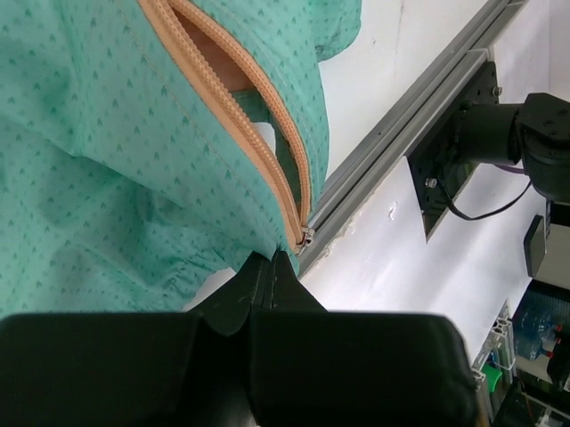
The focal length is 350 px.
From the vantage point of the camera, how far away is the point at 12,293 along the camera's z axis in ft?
0.493

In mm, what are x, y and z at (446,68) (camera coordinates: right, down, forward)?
(170, -157, 365)

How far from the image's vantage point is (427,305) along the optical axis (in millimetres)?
447

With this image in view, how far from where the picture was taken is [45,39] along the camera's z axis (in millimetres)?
127

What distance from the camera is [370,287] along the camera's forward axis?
0.344 meters

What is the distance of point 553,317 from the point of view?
11.503 ft

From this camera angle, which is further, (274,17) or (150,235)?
(150,235)

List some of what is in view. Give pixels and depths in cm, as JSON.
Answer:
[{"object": "slider", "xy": [305, 237], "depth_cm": 14.8}]

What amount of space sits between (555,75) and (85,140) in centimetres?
69.0

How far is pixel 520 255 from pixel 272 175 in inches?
29.60

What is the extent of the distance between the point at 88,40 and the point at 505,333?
80.5 cm

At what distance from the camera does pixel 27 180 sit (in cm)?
14.2

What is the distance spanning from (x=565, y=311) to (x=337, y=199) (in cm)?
423.0

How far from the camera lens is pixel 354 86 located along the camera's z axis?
27.9cm

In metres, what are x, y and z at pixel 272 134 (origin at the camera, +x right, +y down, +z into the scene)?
(-0.005, -0.032, 0.136)

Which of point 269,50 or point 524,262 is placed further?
point 524,262

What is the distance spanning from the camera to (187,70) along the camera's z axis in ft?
0.325
